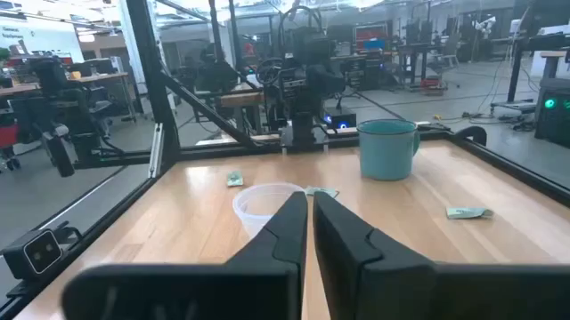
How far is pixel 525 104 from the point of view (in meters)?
3.47

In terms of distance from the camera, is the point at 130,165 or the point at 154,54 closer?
the point at 154,54

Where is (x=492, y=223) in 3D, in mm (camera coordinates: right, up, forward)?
(286, -87, 394)

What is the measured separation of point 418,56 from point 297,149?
4.56m

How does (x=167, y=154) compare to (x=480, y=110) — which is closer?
(x=167, y=154)

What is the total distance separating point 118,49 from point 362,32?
11.907 ft

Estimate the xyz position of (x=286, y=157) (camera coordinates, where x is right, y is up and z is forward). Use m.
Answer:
(0.006, 0.006, 0.730)

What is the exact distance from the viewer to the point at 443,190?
1.623 ft

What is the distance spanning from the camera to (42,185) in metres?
3.00

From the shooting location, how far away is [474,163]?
0.59 m

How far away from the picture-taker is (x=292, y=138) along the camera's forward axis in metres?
0.78

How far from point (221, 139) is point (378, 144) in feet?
1.74

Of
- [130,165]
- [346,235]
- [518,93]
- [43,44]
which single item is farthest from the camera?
[43,44]

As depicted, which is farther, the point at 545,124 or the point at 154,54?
the point at 545,124

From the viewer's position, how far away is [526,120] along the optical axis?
3.27 metres

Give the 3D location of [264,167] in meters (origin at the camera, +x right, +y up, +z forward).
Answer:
(-0.046, -0.017, 0.678)

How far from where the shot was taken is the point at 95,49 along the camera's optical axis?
414.5 centimetres

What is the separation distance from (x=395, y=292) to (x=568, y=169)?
10.461 feet

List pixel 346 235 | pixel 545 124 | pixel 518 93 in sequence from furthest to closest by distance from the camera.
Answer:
pixel 518 93 > pixel 545 124 > pixel 346 235

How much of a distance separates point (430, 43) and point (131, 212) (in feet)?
16.41

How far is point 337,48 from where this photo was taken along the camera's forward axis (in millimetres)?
632

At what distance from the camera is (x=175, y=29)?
10.922ft

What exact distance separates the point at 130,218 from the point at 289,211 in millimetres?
513
